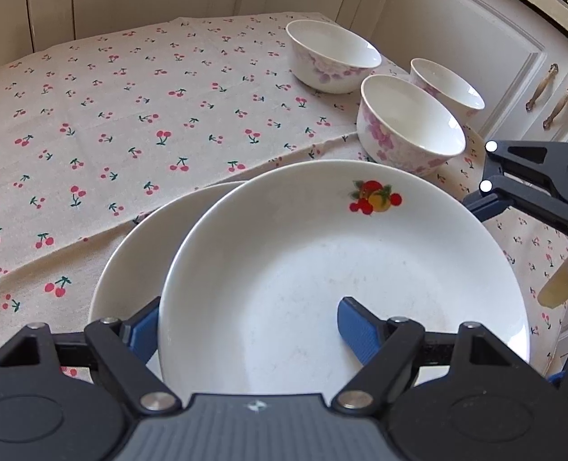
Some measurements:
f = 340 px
Who's closer to the camera, the cherry tablecloth at pixel (103, 123) or pixel (490, 390)? pixel (490, 390)
Pixel (269, 123) is how far from the camera? [inches] Just the number. 12
Is the cherry-print tablecloth at pixel (135, 110) nearer to the point the photo was taken from than the fruit-print plate at pixel (305, 262)? No.
I want to know how far pixel (148, 32) is from the camera. [inches] Just the number. 14
What's farther from the viewpoint: pixel (377, 269) or pixel (20, 135)? pixel (20, 135)
